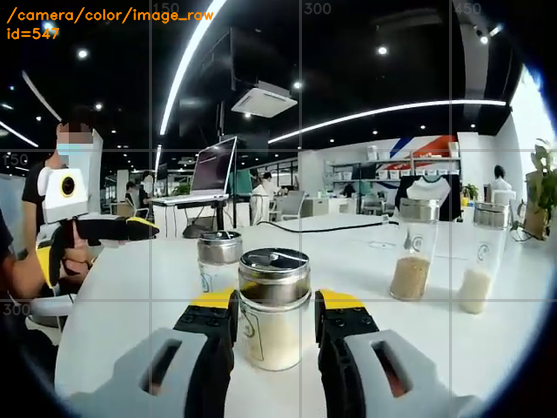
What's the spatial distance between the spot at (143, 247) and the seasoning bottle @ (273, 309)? Measured point to point, the spot at (143, 247) and the seasoning bottle @ (273, 309) are 44.7 cm apart.
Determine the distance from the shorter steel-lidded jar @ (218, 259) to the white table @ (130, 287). Going straight from the shorter steel-lidded jar @ (218, 259) to the white table @ (130, 287) covers 18.0 cm.
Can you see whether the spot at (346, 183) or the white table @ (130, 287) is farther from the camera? Out of the spot at (346, 183) and the white table @ (130, 287), the one further from the camera is the spot at (346, 183).
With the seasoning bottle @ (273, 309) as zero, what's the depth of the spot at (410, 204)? The spot at (410, 204) sits deeper in the scene than the seasoning bottle @ (273, 309), by 7.5 cm.
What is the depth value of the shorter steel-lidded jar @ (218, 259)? The shorter steel-lidded jar @ (218, 259) sits 15.1 cm from the camera.
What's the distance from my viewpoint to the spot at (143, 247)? The camera sees the spot at (143, 247) at a depth of 37.6 cm.
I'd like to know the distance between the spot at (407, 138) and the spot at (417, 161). The direct distance between the spot at (407, 138) and the spot at (417, 161) works out to 82.3 cm.
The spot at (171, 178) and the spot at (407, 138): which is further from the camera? Seen from the camera, of the spot at (171, 178) and the spot at (407, 138) the further one is the spot at (171, 178).
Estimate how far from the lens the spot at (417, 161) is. The depth of the spot at (417, 161) is 358.7 cm.
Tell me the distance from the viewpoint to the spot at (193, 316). The depth at the spot at (193, 316) is 6.5 cm.
